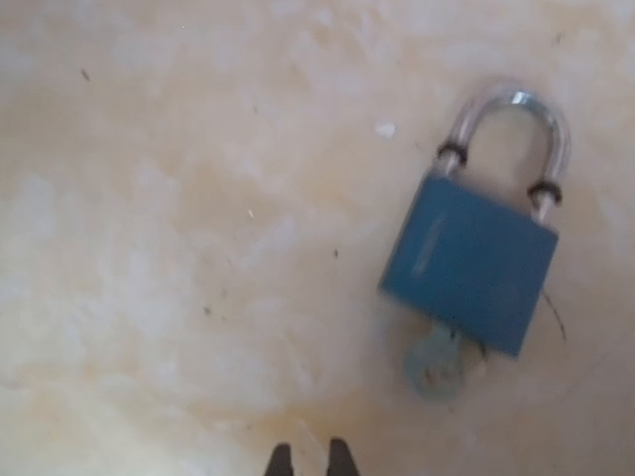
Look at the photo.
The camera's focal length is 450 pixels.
**How far does the small key at column 434, row 372 lie from the point of view of this shot, in centimeters?**
14.3 centimetres

**At what distance from the camera does the blue padlock at column 472, row 272 appear, in centimeters?**
13.6 centimetres

**How much distance separates the camera from the spot at pixel column 50, row 132, in centimeters?**
15.2 centimetres

